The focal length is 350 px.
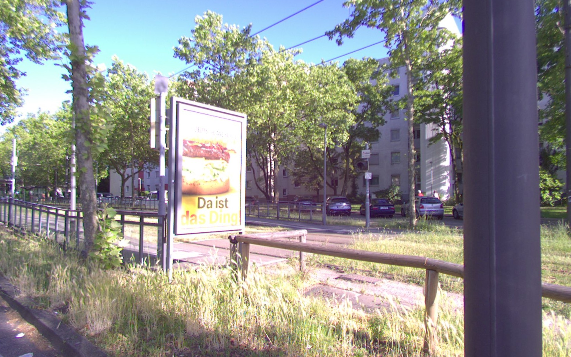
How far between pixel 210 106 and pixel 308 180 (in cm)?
4620

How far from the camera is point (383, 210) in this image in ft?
76.8

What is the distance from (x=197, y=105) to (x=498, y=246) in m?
8.59

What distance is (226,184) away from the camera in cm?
561

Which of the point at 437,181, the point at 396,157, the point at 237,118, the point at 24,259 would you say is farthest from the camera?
the point at 396,157

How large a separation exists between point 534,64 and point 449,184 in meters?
39.4

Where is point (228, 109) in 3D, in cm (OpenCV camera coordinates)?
(-94, -110, 572)

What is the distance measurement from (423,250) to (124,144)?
1216 inches

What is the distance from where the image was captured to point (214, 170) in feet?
17.9

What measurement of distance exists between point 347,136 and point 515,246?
25687 millimetres

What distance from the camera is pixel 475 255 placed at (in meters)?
7.69

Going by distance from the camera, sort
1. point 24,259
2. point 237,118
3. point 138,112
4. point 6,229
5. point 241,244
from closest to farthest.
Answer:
point 237,118
point 24,259
point 241,244
point 6,229
point 138,112

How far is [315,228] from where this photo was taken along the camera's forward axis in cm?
1489

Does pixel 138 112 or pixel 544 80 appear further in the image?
pixel 138 112

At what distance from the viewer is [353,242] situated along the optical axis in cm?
1055

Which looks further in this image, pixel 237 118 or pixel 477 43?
pixel 237 118

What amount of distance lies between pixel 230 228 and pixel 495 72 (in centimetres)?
451

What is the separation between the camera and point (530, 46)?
1.64 m

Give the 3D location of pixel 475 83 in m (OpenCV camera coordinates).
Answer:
(0.96, -0.47, 1.82)

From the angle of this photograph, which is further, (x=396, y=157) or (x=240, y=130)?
(x=396, y=157)

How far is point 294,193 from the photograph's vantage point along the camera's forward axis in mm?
52763

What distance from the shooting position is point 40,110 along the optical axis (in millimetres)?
46760

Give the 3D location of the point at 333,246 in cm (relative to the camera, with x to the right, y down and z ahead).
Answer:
(128, 179, 946)
